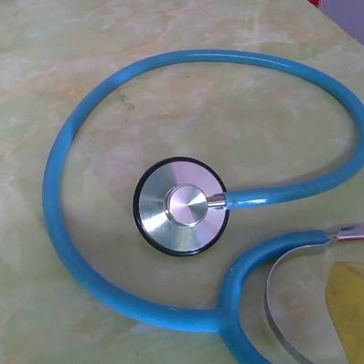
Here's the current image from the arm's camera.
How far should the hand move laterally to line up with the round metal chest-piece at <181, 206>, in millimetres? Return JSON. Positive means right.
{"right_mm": 16}
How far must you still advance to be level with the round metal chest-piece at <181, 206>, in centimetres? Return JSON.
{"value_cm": 6.8}
